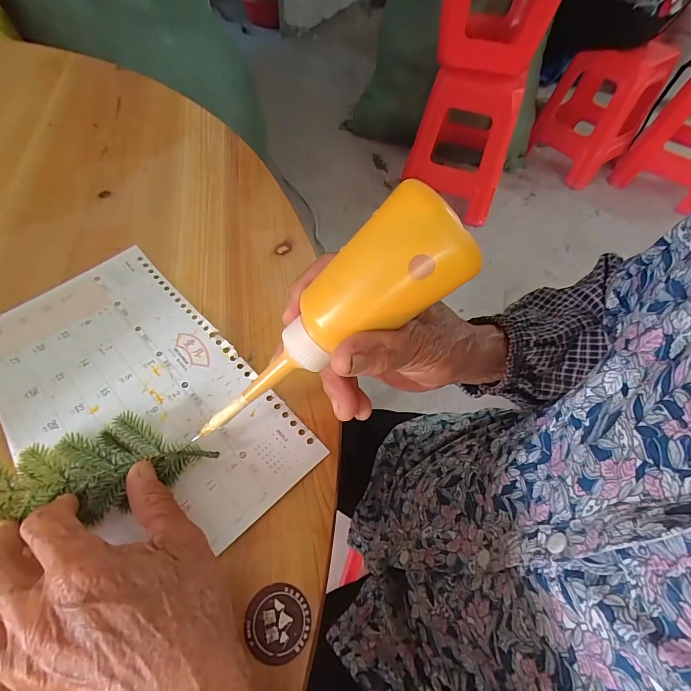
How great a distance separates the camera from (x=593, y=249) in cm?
134.6

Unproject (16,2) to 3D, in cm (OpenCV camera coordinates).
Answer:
(-84.1, -87.3, 95.6)

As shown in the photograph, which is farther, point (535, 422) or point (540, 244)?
point (540, 244)

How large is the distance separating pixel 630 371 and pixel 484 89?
111.3 centimetres

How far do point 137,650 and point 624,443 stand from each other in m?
0.245

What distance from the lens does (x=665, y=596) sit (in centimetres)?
15.8

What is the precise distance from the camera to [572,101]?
1.477m

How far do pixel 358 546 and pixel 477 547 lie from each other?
22.0cm

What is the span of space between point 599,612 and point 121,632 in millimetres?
214

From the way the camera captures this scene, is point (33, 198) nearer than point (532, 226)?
Yes

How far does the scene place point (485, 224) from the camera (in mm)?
1404

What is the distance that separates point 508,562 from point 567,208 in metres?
1.551

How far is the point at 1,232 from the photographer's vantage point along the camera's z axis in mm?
341

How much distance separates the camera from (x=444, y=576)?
12.02 inches

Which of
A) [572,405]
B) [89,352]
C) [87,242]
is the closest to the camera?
[572,405]

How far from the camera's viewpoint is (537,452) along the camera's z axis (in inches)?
10.40

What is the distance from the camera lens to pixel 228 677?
0.494ft

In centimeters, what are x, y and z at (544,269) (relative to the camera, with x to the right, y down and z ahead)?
(66.9, -25.6, 129.4)

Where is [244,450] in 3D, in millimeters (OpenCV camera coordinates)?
(-66, 69, 243)

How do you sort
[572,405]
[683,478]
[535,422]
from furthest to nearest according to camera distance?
[535,422]
[572,405]
[683,478]

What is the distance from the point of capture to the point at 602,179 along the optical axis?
1.520m

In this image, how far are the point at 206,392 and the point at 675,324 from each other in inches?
11.04

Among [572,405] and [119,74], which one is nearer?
[572,405]
